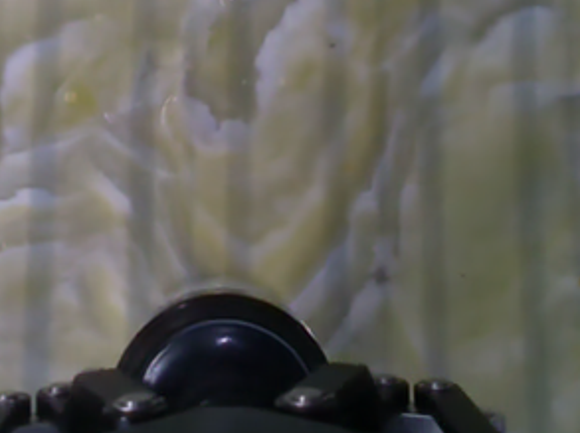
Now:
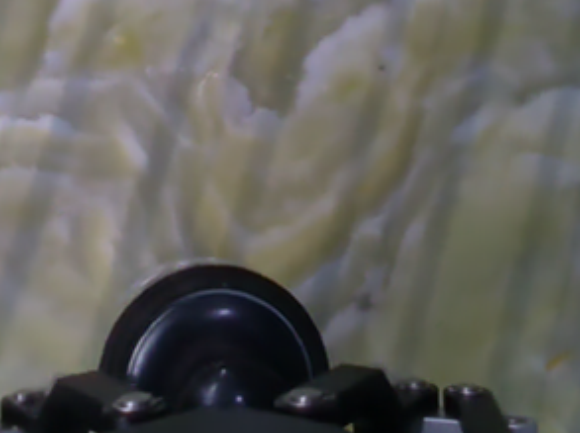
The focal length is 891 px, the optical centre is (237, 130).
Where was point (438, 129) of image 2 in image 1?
[406, 88]
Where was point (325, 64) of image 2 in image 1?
[276, 58]
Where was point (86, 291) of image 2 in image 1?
[110, 346]
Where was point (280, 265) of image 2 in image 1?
[286, 267]
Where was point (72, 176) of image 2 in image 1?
[64, 241]
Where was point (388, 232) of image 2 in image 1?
[384, 201]
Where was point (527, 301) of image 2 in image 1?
[542, 229]
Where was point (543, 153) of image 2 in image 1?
[517, 80]
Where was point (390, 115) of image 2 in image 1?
[355, 88]
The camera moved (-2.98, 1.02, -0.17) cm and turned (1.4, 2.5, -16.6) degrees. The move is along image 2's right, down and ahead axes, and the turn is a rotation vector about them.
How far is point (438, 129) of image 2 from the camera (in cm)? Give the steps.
In image 1: (406, 88)
Lens distortion: small
Without the rotation = (406, 88) rotated by (-1.4, -2.5, 16.6) degrees = (368, 154)
Parallax in x = 368 - 438 = -70 px
Pixels from centre = 368 - 237 = 131 px
Depth = (focal length * move right - pixels from centre * move ahead) / parallax = (891 * (-2.98) - 131 * (-0.17)) / (-70) = (-2655.18 - (-22.27)) / (-70) = -2632.91 / (-70) = 37.6 cm
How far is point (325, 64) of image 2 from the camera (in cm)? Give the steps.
In image 1: (276, 58)
Lens distortion: small
Without the rotation = (276, 58) rotated by (-1.4, -2.5, 16.6) degrees = (253, 88)
Parallax in x = 253 - 325 = -72 px
Pixels from centre = 253 - 237 = 16 px
Depth = (focal length * move right - pixels from centre * move ahead) / parallax = (891 * (-2.98) - 16 * (-0.17)) / (-72) = (-2655.18 - (-2.72)) / (-72) = -2652.46 / (-72) = 36.8 cm
